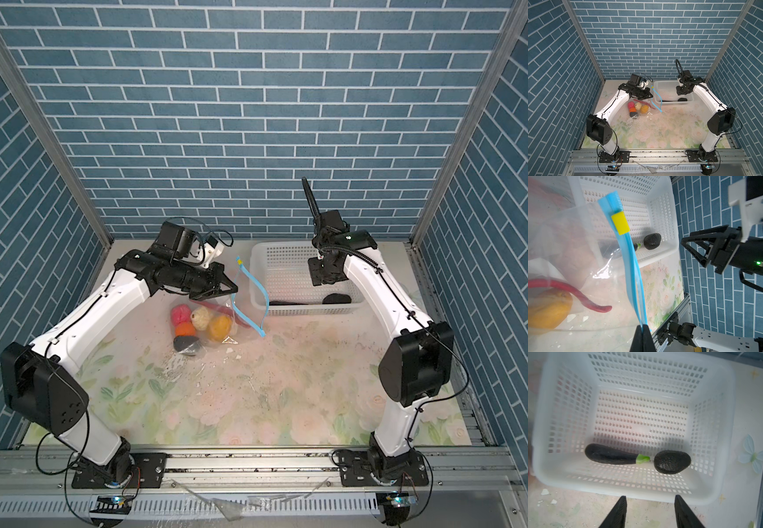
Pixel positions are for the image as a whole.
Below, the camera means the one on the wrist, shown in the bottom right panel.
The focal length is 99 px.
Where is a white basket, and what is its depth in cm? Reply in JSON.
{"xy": [639, 377], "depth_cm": 24.3}
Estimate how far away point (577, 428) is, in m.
0.238
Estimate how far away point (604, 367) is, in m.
0.228
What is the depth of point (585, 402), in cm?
24.8
